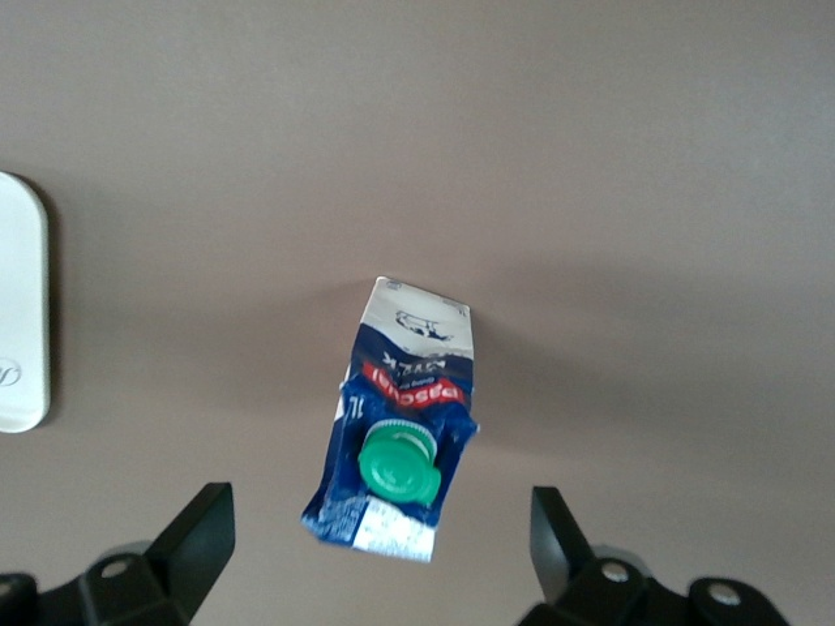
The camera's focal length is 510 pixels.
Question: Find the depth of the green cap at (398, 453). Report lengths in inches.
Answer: Approximately 8.0 inches.

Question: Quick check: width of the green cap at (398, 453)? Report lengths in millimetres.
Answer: Approximately 31 millimetres.

